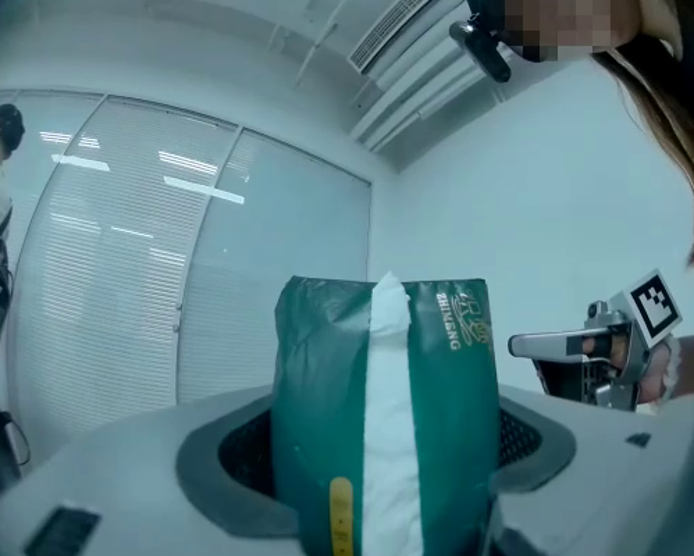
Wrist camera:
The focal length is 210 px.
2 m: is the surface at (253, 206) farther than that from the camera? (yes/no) No
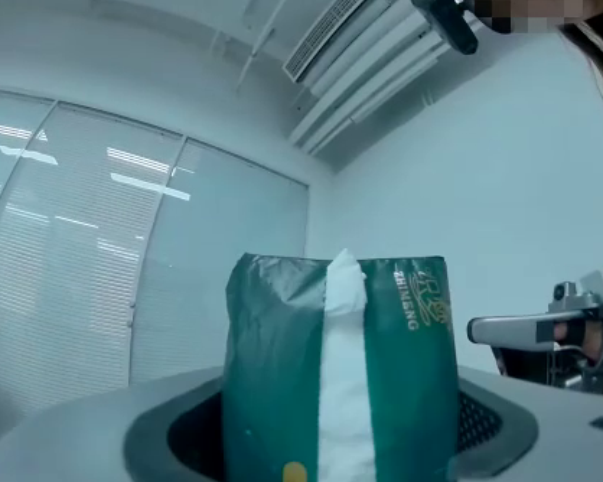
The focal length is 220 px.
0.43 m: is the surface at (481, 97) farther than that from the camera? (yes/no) Yes
